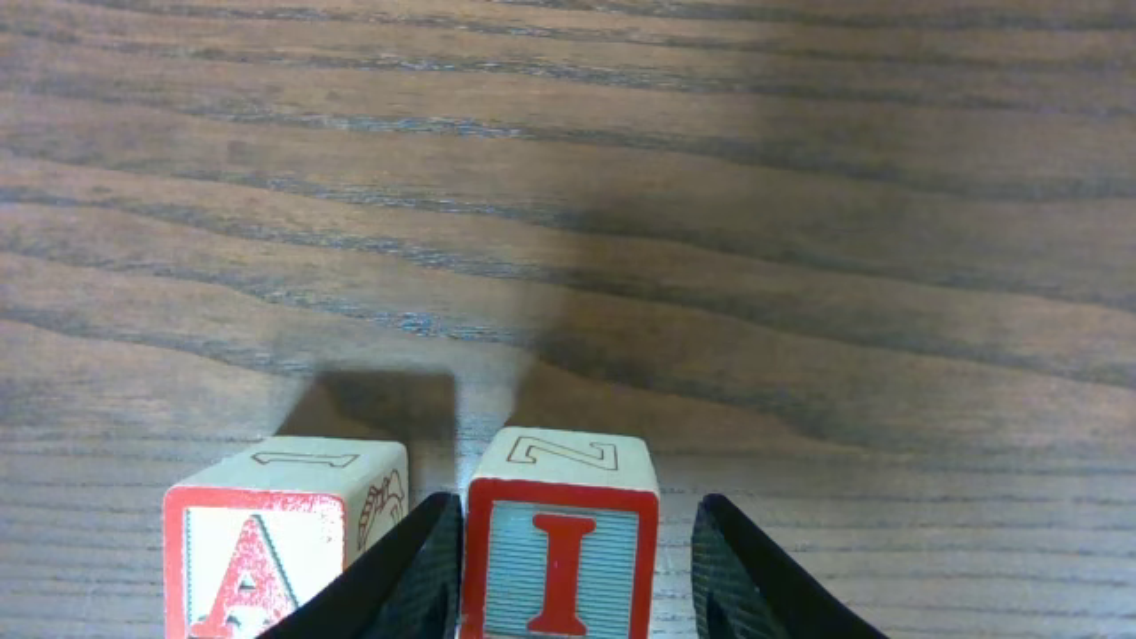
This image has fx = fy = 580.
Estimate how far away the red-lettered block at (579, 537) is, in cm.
8.3
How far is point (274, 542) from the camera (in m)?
0.090
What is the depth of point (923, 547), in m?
0.117
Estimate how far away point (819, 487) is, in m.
0.117
